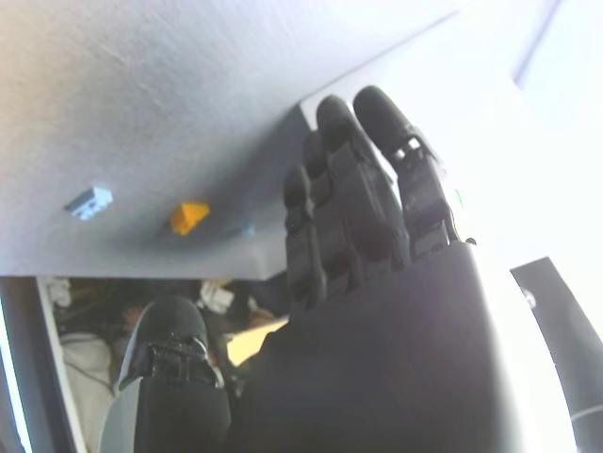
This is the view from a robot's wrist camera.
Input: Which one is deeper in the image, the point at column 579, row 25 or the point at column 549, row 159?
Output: point at column 579, row 25
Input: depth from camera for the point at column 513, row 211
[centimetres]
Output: 20.2
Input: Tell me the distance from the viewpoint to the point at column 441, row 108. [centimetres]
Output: 22.5
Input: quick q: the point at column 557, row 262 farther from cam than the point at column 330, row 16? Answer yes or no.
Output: yes
